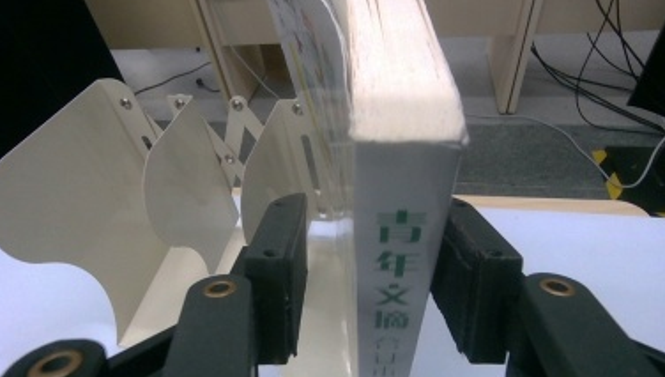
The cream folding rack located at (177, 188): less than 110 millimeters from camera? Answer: no
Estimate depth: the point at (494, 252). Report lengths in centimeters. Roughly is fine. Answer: 7 centimeters
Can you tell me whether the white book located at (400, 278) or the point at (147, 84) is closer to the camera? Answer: the white book located at (400, 278)
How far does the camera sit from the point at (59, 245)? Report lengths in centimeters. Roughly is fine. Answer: 27 centimeters
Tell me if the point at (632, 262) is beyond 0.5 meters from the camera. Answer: no
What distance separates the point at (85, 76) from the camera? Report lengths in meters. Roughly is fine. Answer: 1.32 meters
